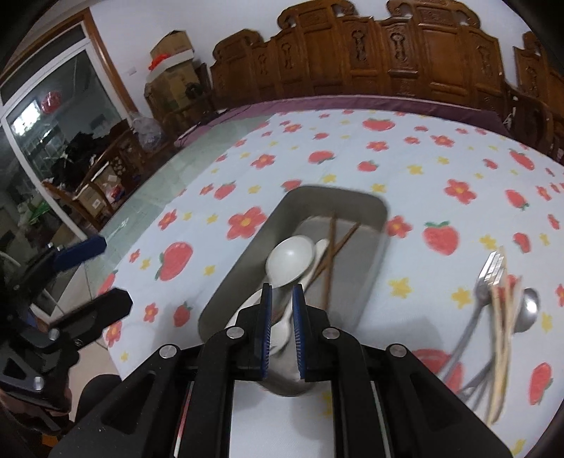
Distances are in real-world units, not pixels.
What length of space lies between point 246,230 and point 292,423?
0.26 meters

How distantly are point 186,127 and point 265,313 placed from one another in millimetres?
1842

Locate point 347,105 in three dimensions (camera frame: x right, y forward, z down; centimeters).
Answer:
(31.6, 85.3, -62.1)

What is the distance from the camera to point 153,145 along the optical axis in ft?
4.77

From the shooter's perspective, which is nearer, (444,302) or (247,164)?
(444,302)

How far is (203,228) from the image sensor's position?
362 mm

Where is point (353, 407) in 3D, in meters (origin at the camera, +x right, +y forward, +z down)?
(0.020, 0.044, 0.047)

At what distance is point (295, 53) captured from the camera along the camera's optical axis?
1.00 m

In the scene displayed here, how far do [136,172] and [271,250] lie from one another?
4.295 feet

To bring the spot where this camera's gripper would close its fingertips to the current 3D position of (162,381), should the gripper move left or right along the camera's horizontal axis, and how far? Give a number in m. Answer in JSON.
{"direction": "left", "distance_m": 0.039}

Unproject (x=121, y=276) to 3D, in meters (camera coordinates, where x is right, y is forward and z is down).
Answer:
(-0.333, 0.360, 0.080)

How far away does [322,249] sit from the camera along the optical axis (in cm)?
23.9

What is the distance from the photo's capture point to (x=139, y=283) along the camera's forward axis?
325 mm

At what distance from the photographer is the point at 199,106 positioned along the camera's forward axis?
1.51 m

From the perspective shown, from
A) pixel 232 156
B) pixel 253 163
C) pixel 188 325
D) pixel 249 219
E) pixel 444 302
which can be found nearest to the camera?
pixel 444 302

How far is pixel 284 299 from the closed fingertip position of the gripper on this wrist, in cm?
9.8

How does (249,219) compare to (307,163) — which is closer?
(249,219)

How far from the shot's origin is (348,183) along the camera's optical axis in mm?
321

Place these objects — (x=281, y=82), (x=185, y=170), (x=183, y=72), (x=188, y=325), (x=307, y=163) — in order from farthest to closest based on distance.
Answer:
(x=183, y=72) > (x=281, y=82) > (x=185, y=170) > (x=307, y=163) > (x=188, y=325)

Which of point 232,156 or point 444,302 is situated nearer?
point 444,302

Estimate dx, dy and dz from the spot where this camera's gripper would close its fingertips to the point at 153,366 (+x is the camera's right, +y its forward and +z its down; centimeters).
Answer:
(-4.5, -7.4, 0.8)

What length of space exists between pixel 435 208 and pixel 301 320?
261 mm

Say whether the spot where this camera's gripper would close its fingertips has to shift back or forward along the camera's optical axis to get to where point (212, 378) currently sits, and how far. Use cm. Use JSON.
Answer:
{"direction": "back", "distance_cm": 7.4}

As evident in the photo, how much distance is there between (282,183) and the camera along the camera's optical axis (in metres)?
0.37

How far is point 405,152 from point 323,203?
22.4 cm

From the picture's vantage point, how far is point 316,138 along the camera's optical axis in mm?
456

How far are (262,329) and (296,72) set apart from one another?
148.7 cm
